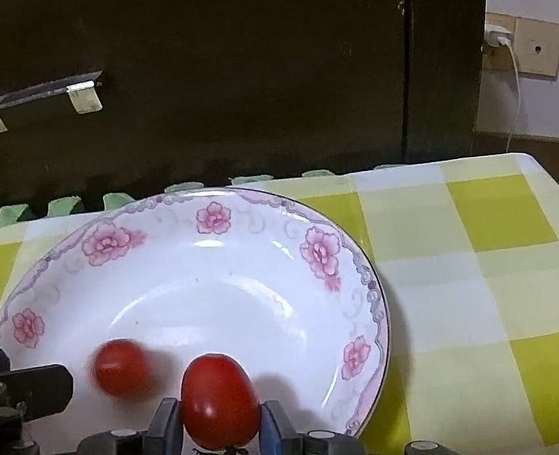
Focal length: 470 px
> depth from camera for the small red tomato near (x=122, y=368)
19 cm
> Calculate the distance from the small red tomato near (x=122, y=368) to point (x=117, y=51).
19 cm
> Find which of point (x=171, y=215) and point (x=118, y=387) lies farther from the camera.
point (x=171, y=215)
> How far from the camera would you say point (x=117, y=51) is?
26 cm
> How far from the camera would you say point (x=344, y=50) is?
26 cm
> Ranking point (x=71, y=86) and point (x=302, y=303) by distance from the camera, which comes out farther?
point (x=71, y=86)
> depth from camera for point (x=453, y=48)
26 cm
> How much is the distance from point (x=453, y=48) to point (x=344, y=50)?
7 cm
